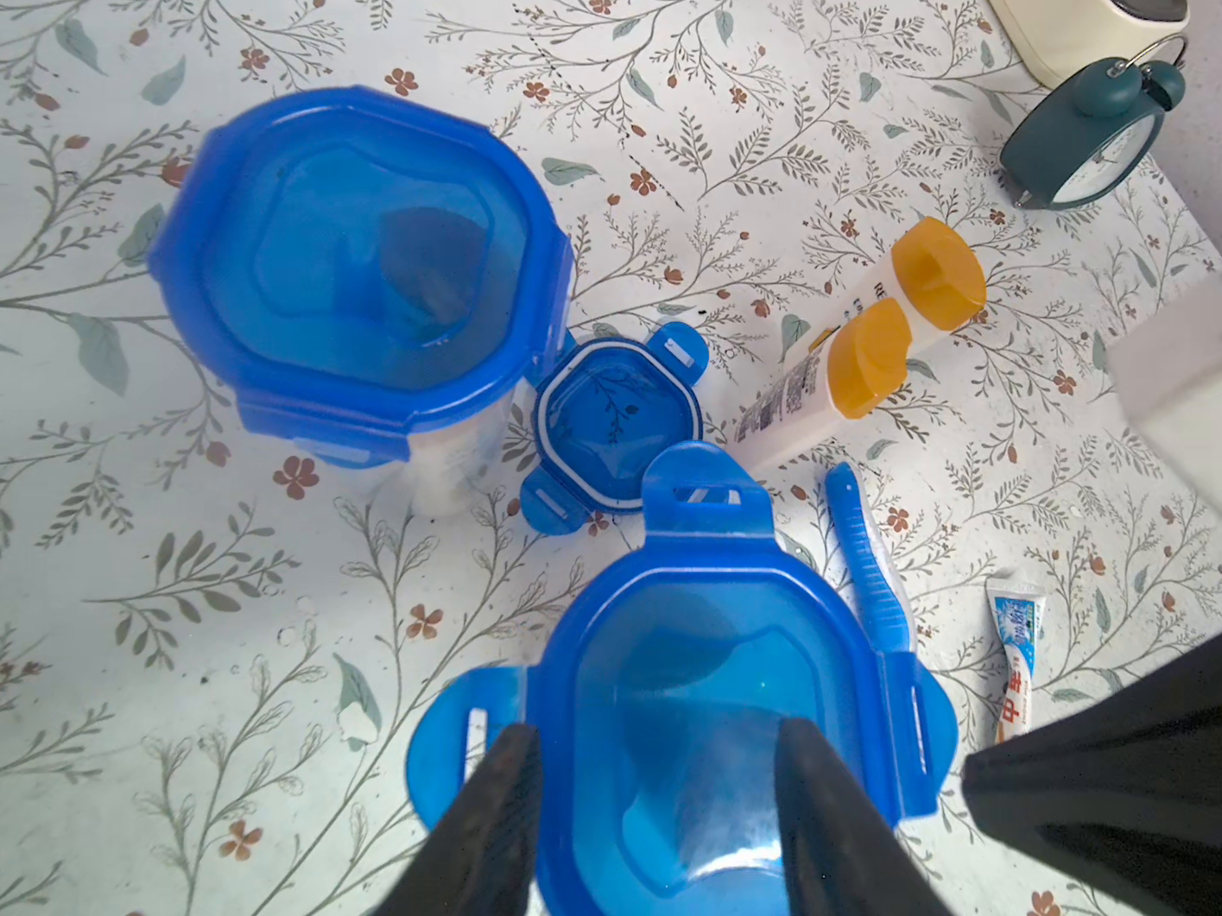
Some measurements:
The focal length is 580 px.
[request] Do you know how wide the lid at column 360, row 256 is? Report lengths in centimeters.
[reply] approximately 8.5 centimetres
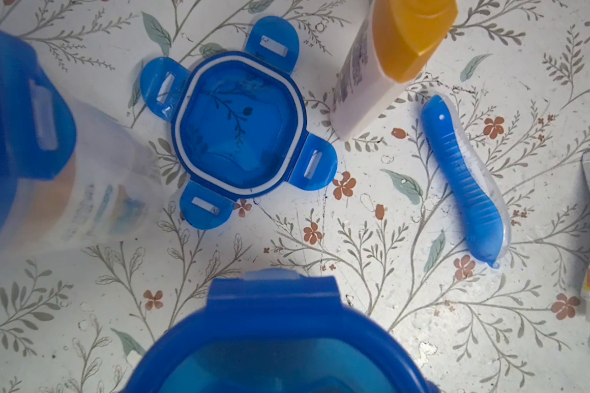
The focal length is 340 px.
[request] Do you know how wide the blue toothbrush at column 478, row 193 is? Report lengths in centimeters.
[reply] approximately 2.5 centimetres
